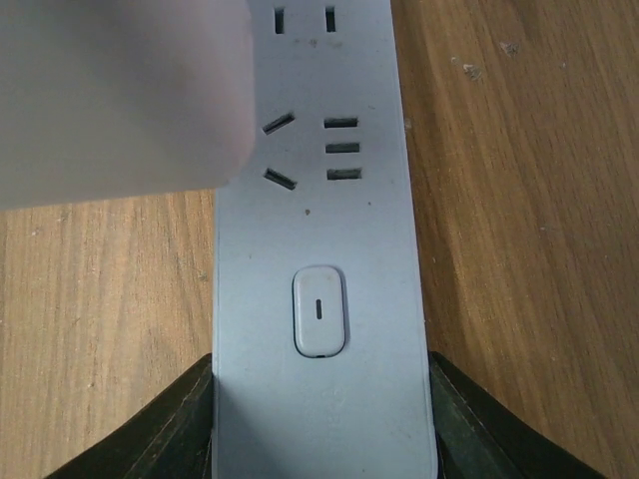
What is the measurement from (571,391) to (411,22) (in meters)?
0.120

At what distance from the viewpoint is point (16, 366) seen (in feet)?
0.347

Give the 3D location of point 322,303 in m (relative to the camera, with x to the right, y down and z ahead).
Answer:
(0.000, 0.013, 0.081)

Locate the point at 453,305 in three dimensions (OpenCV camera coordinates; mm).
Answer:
(36, 18, 107)

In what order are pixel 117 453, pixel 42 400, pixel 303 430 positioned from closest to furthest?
1. pixel 117 453
2. pixel 303 430
3. pixel 42 400

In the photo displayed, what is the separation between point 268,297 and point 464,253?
5.9cm

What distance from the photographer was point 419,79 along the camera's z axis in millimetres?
123

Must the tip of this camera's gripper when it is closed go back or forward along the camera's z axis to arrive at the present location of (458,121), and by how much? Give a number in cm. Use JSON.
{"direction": "forward", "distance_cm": 2.3}

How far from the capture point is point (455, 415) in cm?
6.5

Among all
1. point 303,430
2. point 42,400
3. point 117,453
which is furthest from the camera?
point 42,400

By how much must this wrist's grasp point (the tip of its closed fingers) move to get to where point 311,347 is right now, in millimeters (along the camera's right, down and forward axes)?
(-3, -11, -16)

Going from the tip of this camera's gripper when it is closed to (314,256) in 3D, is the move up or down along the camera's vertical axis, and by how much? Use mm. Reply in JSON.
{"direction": "up", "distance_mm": 29}

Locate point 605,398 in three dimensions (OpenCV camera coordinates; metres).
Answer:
(0.074, 0.041, 0.101)

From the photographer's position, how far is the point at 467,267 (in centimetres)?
10.9

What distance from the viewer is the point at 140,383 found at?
0.104 meters

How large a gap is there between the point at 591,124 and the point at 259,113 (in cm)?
10.1

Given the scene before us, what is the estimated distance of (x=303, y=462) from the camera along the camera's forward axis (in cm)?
7.5

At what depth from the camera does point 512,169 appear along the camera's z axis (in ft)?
0.378

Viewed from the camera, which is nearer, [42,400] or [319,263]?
[319,263]

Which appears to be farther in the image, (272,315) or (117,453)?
(272,315)

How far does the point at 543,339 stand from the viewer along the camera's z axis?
0.104 meters

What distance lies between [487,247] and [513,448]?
0.219 ft

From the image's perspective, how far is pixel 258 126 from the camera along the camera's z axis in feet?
0.298

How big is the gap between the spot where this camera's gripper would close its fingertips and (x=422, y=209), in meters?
0.054
